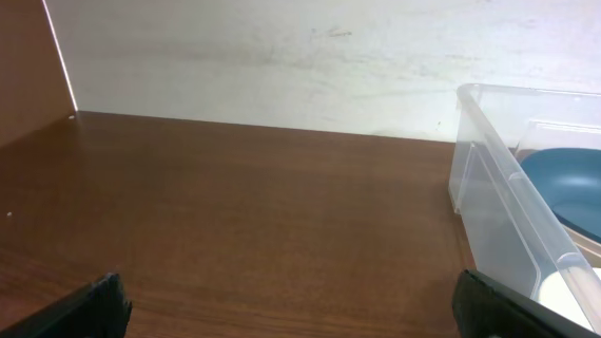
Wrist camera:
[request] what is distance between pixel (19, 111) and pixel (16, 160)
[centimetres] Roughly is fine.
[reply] Approximately 12 cm
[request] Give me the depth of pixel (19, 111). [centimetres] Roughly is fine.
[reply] Approximately 58 cm
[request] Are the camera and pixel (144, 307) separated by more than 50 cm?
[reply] Nope
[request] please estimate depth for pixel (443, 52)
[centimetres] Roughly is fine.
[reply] Approximately 54 cm
